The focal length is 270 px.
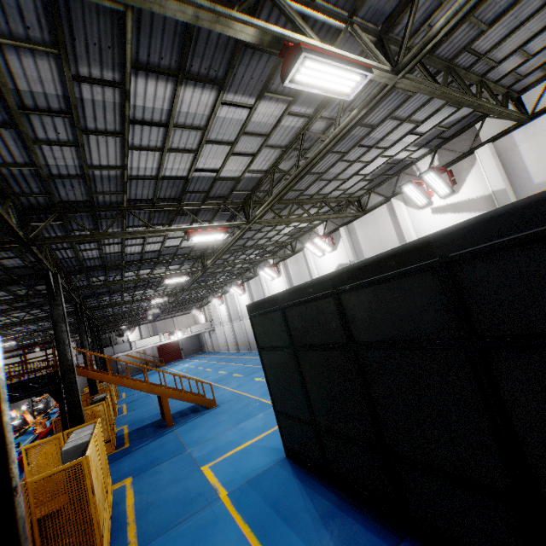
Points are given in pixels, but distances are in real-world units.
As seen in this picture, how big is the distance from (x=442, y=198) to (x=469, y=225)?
10.9m

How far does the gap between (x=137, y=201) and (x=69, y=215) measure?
7.48 ft

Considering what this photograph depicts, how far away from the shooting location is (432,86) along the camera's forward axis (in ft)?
20.9

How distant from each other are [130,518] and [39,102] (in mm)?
9869

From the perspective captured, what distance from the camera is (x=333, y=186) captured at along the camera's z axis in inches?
531

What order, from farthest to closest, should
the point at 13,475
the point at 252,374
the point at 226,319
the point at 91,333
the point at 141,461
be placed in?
1. the point at 226,319
2. the point at 91,333
3. the point at 252,374
4. the point at 141,461
5. the point at 13,475

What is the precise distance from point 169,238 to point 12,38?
1018cm

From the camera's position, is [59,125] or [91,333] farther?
[91,333]

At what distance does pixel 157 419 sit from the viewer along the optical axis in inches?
614

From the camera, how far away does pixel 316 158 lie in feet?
25.9

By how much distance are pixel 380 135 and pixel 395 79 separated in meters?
4.64

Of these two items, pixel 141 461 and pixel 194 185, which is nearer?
pixel 194 185

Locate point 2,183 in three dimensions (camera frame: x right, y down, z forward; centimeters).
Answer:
(-677, -223, 684)

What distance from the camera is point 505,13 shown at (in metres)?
6.15

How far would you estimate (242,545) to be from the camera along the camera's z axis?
207 inches

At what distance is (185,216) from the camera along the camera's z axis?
12.1 meters

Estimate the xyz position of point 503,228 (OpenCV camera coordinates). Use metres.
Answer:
(2.36, -0.46, 2.79)

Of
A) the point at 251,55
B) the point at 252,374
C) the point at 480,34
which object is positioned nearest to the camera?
the point at 251,55

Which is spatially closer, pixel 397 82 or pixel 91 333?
pixel 397 82

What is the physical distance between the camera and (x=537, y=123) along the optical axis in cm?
934

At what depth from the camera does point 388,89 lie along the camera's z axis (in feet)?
19.2

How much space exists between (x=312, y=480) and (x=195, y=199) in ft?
32.3

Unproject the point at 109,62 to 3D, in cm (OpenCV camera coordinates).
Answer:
(-293, -377, 489)
